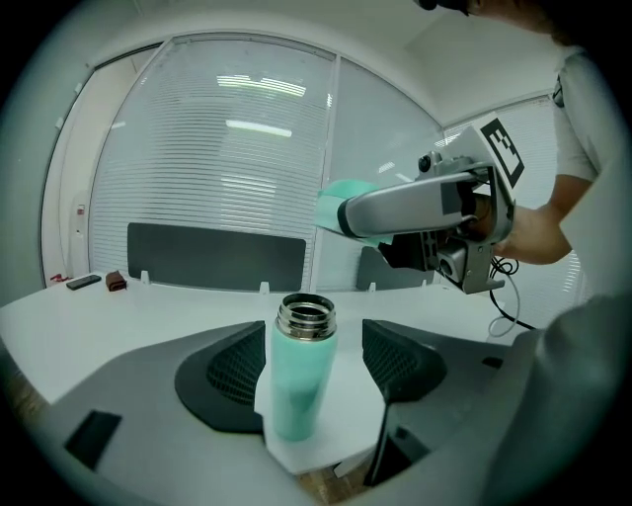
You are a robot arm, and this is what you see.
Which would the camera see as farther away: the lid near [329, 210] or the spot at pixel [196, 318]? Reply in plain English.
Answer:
When the lid near [329, 210] and the spot at pixel [196, 318] are compared by camera distance, the farther is the spot at pixel [196, 318].
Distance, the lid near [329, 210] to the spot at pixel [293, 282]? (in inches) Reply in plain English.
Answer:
The spot at pixel [293, 282] lies at a distance from the lid near [329, 210] of about 23.3 in.
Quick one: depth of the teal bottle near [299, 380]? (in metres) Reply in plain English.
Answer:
The camera sees the teal bottle near [299, 380] at a depth of 0.115 m.
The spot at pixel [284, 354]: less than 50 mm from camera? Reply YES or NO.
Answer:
NO
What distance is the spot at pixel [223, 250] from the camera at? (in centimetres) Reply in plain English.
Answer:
The estimated depth of the spot at pixel [223, 250] from the camera is 54.2 cm.
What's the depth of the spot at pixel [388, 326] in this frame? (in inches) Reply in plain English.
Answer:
The distance from the camera to the spot at pixel [388, 326] is 2.8 in.
